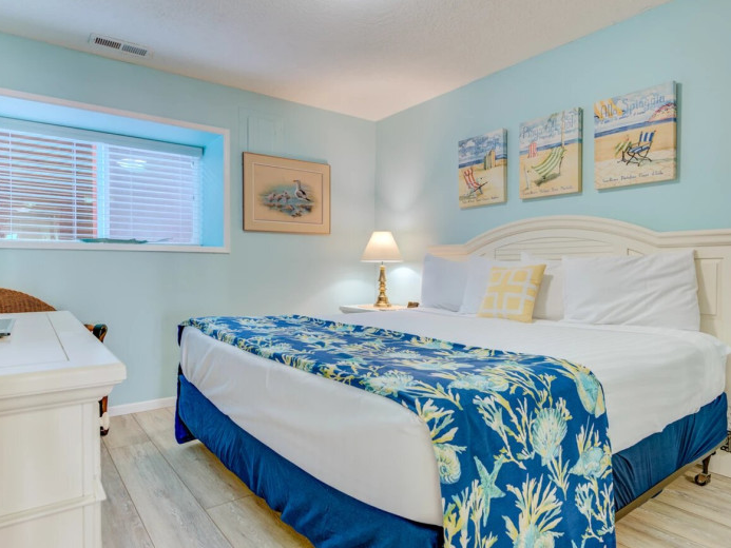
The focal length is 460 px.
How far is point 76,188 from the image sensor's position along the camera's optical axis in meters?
3.43

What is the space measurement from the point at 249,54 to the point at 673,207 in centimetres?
280

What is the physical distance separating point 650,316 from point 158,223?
352cm

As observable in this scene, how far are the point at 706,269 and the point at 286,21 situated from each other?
105 inches

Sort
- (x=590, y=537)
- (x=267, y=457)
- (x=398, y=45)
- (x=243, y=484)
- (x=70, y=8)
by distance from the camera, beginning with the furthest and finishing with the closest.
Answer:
(x=398, y=45) > (x=70, y=8) > (x=243, y=484) > (x=267, y=457) > (x=590, y=537)

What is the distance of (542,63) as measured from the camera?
3.19 meters

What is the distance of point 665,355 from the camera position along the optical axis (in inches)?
72.6

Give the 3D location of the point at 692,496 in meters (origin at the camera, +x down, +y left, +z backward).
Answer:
(1.00, -1.47, -2.10)

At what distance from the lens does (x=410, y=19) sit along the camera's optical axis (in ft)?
8.98

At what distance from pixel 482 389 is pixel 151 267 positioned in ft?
9.56

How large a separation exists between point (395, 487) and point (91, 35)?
3.21 m

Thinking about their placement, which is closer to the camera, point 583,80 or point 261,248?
point 583,80

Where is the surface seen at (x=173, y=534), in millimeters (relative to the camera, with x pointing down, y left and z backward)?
(995, 732, -1752)

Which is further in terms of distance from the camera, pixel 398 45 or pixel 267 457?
pixel 398 45

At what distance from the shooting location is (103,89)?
3180 millimetres

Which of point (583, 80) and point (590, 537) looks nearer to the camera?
point (590, 537)

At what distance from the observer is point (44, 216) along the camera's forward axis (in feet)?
10.8

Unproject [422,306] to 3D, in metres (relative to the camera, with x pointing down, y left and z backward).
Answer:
(0.24, -0.43, -3.48)

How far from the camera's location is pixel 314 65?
132 inches

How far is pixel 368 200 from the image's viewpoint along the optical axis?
4634 mm

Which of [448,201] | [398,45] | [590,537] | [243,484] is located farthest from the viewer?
[448,201]

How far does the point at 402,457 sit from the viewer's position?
1111 mm

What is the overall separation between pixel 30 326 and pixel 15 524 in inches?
31.0
